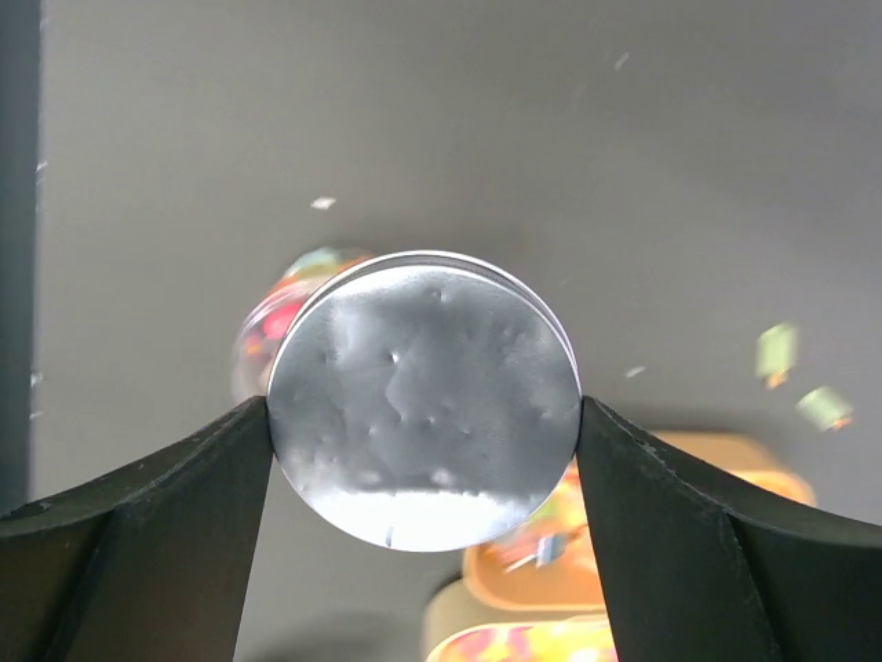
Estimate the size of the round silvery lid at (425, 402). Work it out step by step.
Actual size ~ 7.8 cm
Endpoints: (268, 402), (579, 402)
Size in pixels = 579 - 268 = 311 px
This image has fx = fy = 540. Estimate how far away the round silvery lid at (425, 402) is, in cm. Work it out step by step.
Depth = focal length * actual size / size in pixels = 540 * 7.8 / 311 = 13.5 cm
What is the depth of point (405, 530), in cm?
14.5
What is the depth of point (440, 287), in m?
0.126
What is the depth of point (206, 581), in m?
0.100
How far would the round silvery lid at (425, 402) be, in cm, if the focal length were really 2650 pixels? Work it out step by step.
Depth = focal length * actual size / size in pixels = 2650 * 7.8 / 311 = 66.5 cm
